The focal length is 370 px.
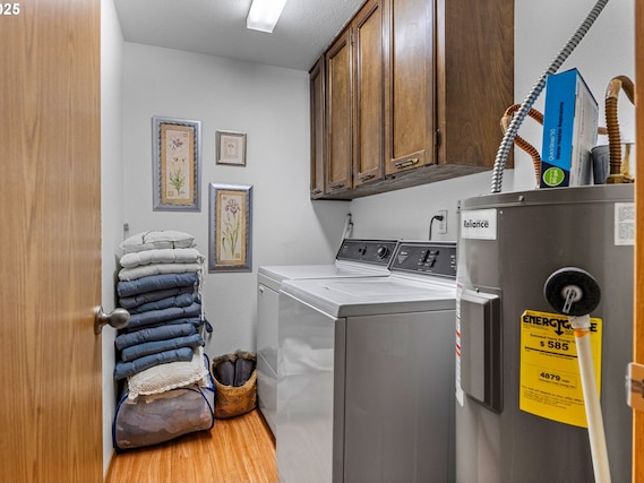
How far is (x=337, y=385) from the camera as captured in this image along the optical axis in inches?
44.5

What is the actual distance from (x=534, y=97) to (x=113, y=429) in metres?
2.51

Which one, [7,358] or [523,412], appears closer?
[7,358]

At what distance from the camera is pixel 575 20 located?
126cm

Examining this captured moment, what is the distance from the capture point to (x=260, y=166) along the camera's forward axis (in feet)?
9.51

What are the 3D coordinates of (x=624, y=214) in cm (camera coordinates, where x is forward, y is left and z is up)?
(64, -54, 5)

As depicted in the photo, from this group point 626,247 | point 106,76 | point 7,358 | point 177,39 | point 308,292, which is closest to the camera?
point 7,358

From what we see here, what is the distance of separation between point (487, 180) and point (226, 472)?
77.5 inches

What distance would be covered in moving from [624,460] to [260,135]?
9.04 ft

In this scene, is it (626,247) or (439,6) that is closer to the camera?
(626,247)

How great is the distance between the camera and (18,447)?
564mm

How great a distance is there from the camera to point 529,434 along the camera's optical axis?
73 cm

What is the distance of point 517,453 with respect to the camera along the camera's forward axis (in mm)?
746

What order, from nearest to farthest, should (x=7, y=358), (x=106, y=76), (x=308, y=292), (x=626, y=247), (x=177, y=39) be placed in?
(x=7, y=358)
(x=626, y=247)
(x=308, y=292)
(x=106, y=76)
(x=177, y=39)

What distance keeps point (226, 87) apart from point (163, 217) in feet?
3.56

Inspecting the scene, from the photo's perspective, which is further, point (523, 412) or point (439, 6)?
point (439, 6)

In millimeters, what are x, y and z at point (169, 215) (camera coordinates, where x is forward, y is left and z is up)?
(2693, 1108, 189)

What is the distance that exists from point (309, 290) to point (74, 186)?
0.85 metres

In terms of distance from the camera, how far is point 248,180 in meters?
2.87

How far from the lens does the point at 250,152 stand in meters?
2.87

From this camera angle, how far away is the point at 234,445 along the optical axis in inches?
86.5

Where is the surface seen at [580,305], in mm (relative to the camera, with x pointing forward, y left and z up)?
(568, -406, -101)

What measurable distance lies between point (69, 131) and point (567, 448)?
118 cm
